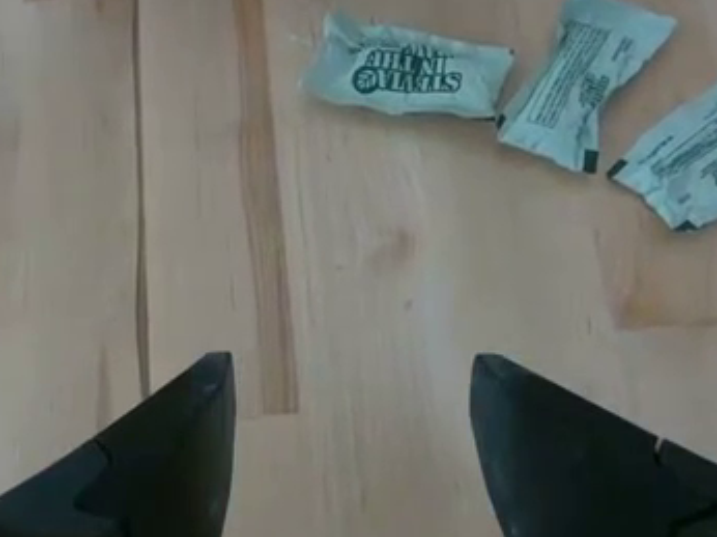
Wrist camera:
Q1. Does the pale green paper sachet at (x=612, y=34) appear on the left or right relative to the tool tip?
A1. right

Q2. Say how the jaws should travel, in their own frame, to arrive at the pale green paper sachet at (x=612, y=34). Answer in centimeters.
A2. 8.4 right, 5.2 up and 11.3 forward

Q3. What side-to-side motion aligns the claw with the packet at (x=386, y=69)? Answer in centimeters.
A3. 1.8 right

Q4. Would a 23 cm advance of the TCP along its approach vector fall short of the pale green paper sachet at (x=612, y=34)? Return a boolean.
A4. False

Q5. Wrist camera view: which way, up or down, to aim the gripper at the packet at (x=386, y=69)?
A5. up

